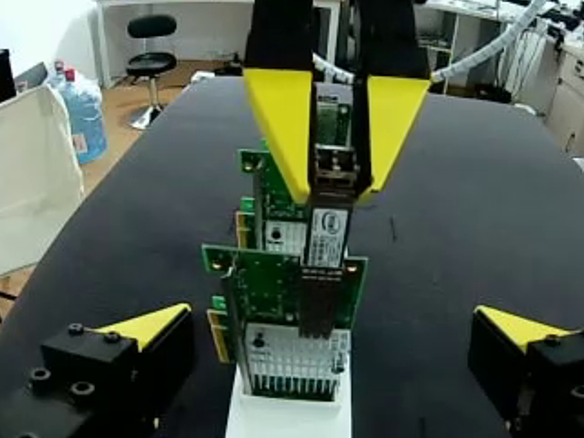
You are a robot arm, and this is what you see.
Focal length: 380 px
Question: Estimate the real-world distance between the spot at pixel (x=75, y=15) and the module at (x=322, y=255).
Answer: 2812 millimetres

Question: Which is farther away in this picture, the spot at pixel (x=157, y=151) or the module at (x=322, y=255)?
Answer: The spot at pixel (x=157, y=151)

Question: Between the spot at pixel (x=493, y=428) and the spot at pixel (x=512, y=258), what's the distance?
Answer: 192 millimetres

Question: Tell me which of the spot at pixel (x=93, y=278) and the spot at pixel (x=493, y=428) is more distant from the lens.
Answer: The spot at pixel (x=93, y=278)

